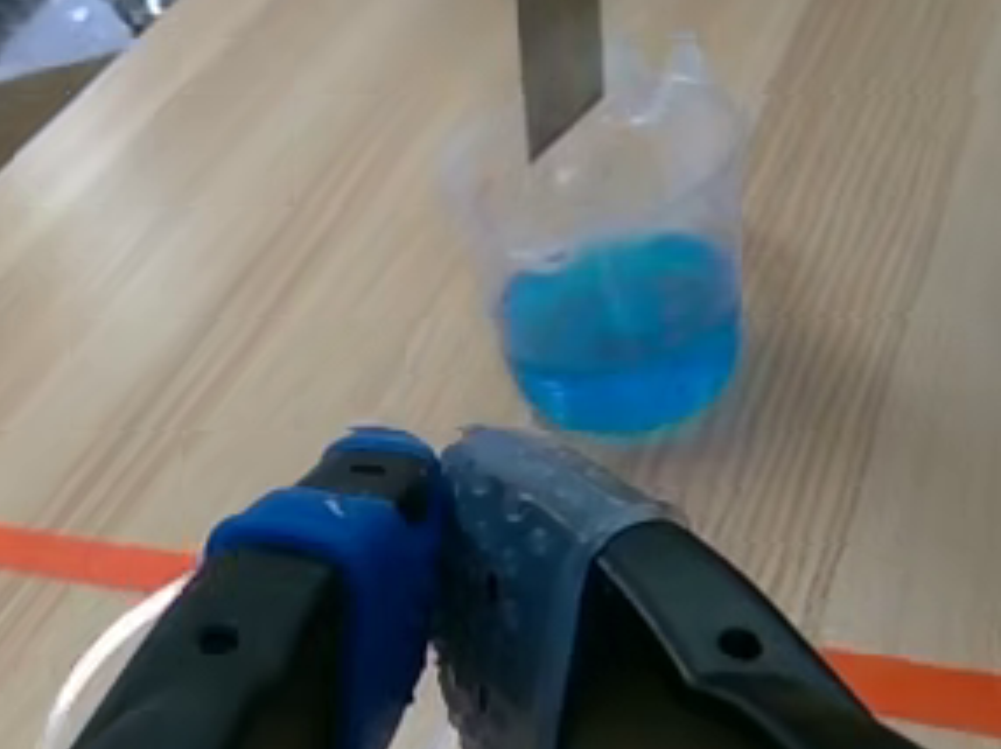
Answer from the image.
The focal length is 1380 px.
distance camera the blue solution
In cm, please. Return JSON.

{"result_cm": 40.9}

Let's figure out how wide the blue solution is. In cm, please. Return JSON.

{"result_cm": 7.2}

